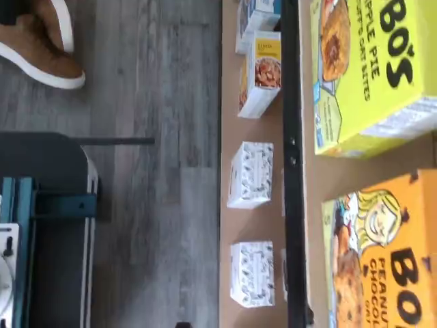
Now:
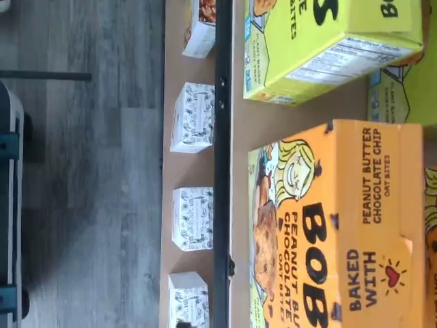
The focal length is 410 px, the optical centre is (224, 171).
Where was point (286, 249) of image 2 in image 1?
[373, 295]
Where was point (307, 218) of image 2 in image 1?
[396, 263]
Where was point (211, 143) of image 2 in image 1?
[271, 198]
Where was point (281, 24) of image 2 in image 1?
[353, 88]
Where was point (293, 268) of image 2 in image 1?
[382, 313]
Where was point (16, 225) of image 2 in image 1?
[88, 279]
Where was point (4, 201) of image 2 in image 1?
[80, 257]
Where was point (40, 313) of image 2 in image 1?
out of view
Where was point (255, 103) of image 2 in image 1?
[326, 158]
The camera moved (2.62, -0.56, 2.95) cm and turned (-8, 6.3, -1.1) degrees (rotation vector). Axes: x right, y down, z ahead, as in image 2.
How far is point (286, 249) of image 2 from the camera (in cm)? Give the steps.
In image 1: (373, 295)
Lens distortion: small
Corrected for the turn = (373, 295) rotated by (8, -6.3, 1.1) degrees = (318, 234)
Disparity in x = 318 − 286 = 32 px
Pixels from centre = 318 − 224 = 94 px
Depth = (focal length × move right − pixels from centre × move ahead) / disparity = (410 × 2.62 − 94 × 2.95) / 32 = (1074.2 − 277.3) / 32 = 796.9 / 32 = 24.9 cm
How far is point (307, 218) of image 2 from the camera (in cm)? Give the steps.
In image 1: (396, 263)
Lens distortion: small
Corrected for the turn = (396, 263) rotated by (8, -6.3, 1.1) degrees = (341, 205)
Disparity in x = 341 − 307 = 34 px
Pixels from centre = 341 − 224 = 117 px
Depth = (focal length × move right − pixels from centre × move ahead) / disparity = (410 × 2.62 − 117 × 2.95) / 34 = (1074.2 − 345.15) / 34 = 729.05 / 34 = 21.4 cm
